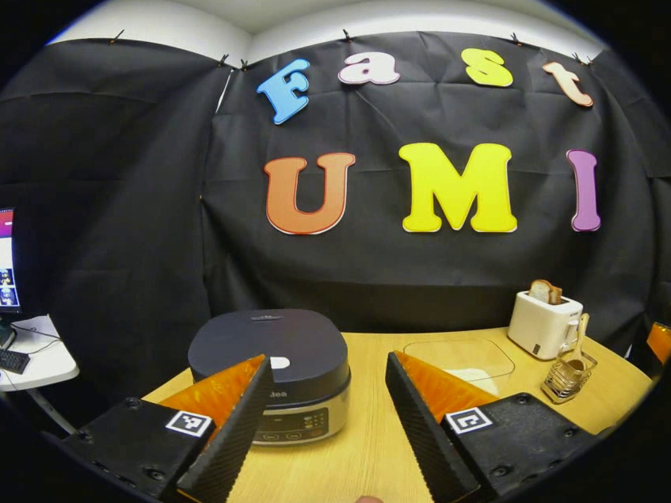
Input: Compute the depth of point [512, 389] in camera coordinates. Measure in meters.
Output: 0.327
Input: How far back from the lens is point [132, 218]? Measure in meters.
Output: 0.607
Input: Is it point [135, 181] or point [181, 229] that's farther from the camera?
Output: point [181, 229]
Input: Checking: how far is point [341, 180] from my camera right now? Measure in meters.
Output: 0.716
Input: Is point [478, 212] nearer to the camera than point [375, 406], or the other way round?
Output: point [375, 406]
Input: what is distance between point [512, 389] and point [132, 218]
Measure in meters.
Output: 1.124
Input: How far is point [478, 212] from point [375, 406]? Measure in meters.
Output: 0.574
